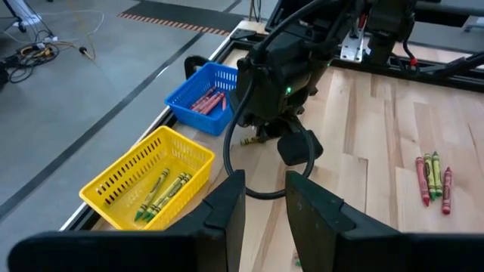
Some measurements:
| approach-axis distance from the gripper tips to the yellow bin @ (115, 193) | 21.1 cm. |
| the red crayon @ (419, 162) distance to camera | 41.0 cm. |
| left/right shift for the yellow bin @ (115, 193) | Left 20.0 cm. |
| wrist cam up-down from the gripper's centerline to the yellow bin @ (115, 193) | Down 14.3 cm. |
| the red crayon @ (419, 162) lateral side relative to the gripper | Right. |
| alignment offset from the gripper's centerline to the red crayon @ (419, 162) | Right 28.4 cm and down 12.2 cm. |
